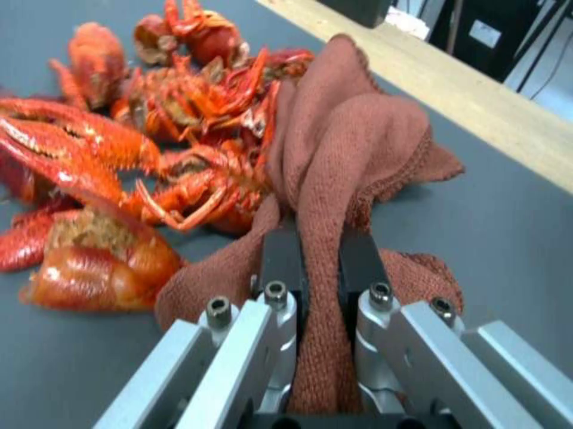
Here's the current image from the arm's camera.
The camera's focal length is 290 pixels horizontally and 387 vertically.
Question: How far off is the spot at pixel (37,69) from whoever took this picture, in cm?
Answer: 18.1 centimetres

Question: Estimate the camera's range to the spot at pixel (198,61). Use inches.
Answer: 8.8 inches

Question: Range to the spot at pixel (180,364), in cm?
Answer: 6.8 centimetres

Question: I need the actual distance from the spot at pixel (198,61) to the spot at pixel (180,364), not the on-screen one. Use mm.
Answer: 199 millimetres

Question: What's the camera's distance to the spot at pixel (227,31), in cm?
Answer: 21.3 centimetres

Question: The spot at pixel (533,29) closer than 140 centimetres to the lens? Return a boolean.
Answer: false

